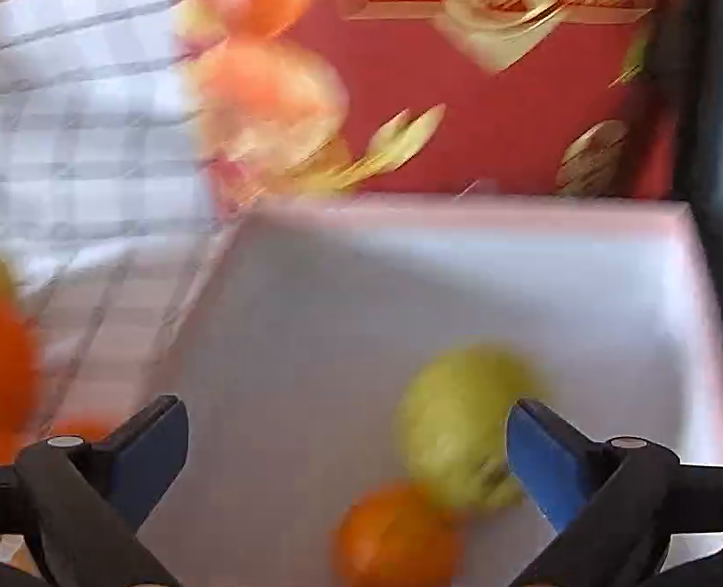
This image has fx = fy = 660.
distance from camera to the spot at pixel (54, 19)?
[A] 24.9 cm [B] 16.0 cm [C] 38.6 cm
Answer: C
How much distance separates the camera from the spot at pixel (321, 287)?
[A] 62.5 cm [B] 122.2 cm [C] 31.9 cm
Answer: C
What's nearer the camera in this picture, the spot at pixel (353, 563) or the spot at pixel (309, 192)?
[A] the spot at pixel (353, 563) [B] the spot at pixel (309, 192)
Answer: A
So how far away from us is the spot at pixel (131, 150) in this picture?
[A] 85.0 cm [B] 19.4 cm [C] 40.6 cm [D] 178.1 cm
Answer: C
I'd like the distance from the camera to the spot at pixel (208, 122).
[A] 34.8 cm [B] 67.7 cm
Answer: A
